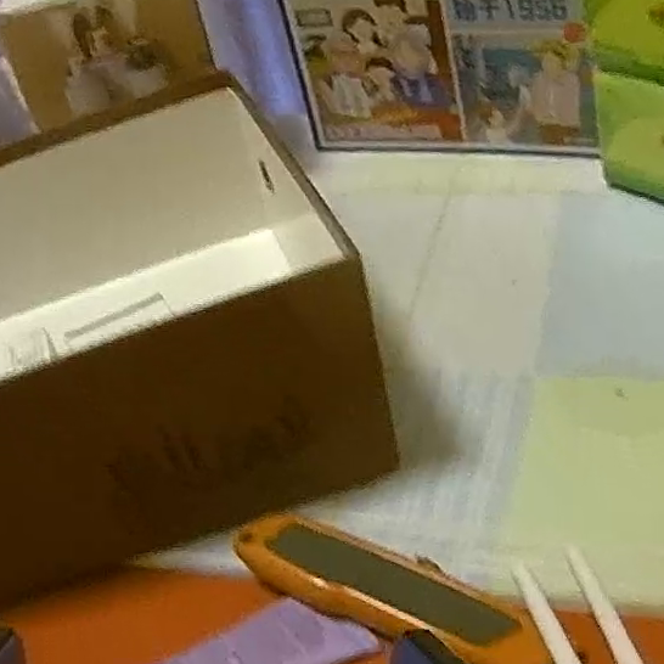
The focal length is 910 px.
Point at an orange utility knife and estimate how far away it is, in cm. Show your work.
Pixel: (335, 573)
Opposite edges: (381, 635), (412, 558)
Size in the image = √((412 − 381)² + (635 − 558)²) = 83 px
Actual size ≈ 3.3 cm
Distance from the camera = focal length × actual size / size in the image = 910 × 3.3 / 83 = 36.2 cm
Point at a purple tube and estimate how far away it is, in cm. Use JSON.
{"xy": [287, 643], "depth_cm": 34.8}
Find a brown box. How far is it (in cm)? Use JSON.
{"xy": [152, 287], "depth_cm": 57.8}
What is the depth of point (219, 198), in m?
0.571
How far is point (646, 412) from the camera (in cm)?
39.1
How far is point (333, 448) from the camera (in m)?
0.394
